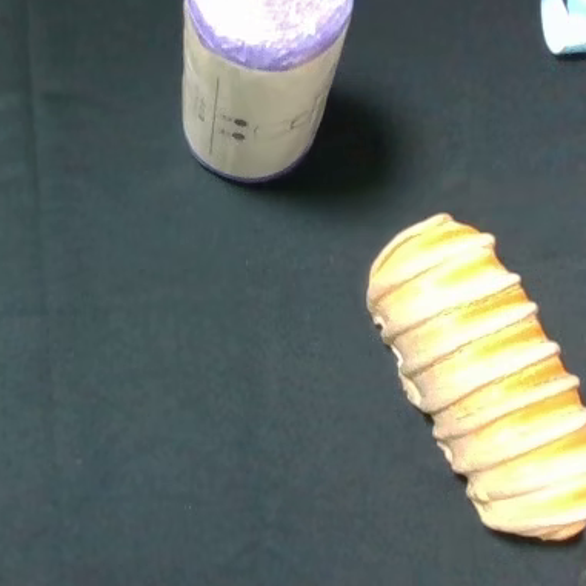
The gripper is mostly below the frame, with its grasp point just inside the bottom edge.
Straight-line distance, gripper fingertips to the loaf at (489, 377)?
294 millimetres

